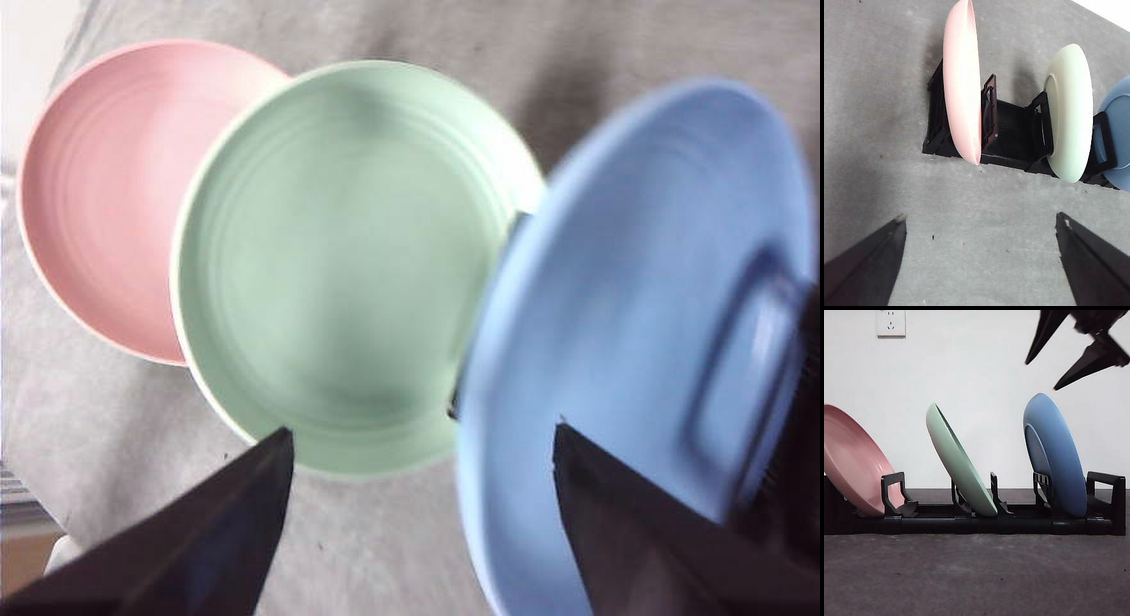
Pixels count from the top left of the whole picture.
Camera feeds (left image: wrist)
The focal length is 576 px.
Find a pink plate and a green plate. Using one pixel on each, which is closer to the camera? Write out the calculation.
Pink plate: at (102, 193), depth ≈ 36.3 cm
Green plate: at (340, 264), depth ≈ 29.3 cm
Compare the depths: 29.3 < 36.3
Answer: green plate
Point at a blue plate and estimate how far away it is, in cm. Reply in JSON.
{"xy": [641, 332], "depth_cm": 22.1}
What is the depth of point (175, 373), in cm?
49.9
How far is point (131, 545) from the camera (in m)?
0.08
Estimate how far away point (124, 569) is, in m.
0.07
